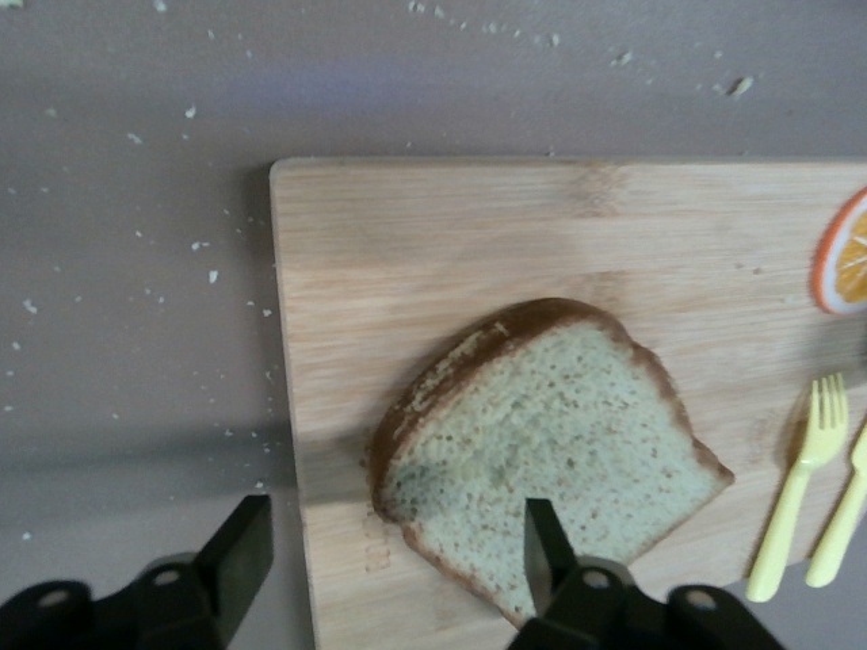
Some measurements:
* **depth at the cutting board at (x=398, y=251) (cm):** 15.5
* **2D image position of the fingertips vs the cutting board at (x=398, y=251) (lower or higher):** lower
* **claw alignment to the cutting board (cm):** left: 0.0, then up: 8.3
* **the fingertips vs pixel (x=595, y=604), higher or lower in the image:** higher
